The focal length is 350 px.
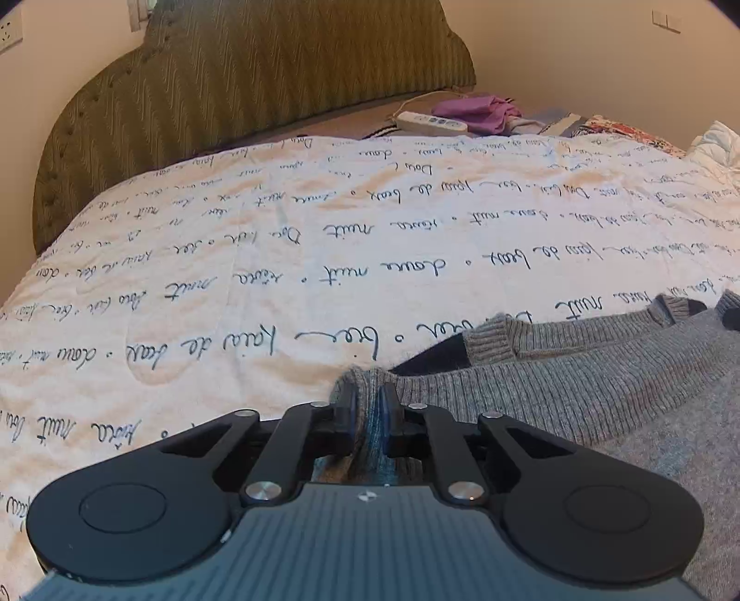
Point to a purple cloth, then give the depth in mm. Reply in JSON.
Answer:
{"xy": [476, 111], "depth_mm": 751}

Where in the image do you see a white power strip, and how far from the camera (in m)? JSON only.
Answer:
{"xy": [430, 123], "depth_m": 0.720}

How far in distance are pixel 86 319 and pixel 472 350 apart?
0.308 m

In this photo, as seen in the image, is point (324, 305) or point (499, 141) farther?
point (499, 141)

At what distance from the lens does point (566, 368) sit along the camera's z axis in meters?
0.157

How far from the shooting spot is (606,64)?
43.73 inches

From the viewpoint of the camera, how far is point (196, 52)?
1.889 ft

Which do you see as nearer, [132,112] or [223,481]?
[223,481]

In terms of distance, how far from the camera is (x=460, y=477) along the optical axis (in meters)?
0.063

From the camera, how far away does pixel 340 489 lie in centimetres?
6.0

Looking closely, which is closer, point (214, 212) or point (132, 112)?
point (214, 212)

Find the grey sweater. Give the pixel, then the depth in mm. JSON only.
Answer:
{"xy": [579, 383], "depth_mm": 148}

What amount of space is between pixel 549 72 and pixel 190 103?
1809mm

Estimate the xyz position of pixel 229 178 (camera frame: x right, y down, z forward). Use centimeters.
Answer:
(-18.5, -18.1, 42.2)

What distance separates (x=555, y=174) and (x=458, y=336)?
34.4 cm

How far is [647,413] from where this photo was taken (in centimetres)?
12.8

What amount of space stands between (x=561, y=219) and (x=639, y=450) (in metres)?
0.261

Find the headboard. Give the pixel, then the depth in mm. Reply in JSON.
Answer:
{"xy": [259, 70], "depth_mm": 730}

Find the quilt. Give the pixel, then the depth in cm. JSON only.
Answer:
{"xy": [324, 241], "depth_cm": 29.1}

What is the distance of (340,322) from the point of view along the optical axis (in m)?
0.215

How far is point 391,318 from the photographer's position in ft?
0.710

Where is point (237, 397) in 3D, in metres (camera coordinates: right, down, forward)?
(-0.069, 0.047, 0.174)
